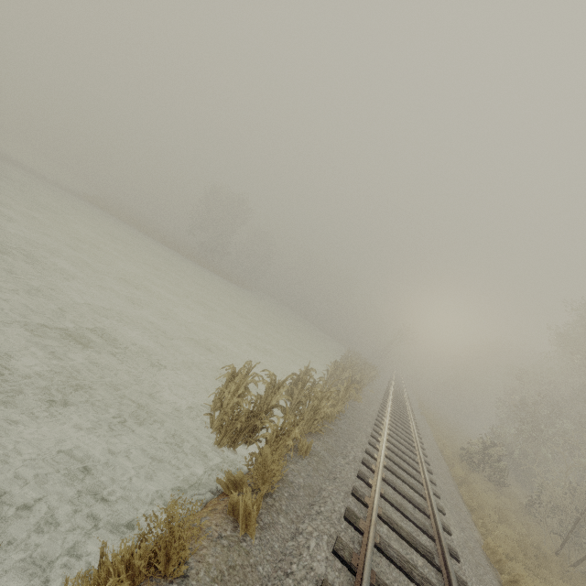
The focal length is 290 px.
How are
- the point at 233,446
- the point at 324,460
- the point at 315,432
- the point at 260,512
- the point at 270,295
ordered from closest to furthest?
the point at 260,512 → the point at 233,446 → the point at 324,460 → the point at 315,432 → the point at 270,295

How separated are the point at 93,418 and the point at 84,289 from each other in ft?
22.3

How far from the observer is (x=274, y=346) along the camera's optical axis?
20.6 metres

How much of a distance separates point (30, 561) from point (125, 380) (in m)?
4.14

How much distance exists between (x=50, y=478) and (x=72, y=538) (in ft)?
3.02

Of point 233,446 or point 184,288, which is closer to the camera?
point 233,446

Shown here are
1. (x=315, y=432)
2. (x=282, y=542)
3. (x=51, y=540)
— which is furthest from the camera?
(x=315, y=432)

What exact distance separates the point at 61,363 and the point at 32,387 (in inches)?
42.9

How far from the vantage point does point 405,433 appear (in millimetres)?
14188

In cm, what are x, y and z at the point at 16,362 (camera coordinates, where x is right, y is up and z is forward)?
(-523, -131, 553)

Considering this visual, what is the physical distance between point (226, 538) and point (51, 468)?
2664mm

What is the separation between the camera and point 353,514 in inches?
216

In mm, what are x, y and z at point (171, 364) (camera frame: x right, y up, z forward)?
(-3765, -2231, 9094)

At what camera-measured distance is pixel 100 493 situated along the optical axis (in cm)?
420

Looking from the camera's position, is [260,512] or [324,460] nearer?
[260,512]

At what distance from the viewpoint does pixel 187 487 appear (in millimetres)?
5176

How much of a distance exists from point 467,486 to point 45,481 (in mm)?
16798

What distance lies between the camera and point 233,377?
753 centimetres

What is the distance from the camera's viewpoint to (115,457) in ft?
16.1

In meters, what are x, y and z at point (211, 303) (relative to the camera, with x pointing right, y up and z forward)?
(-6.09, -0.78, 21.78)

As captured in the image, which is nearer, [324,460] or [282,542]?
[282,542]
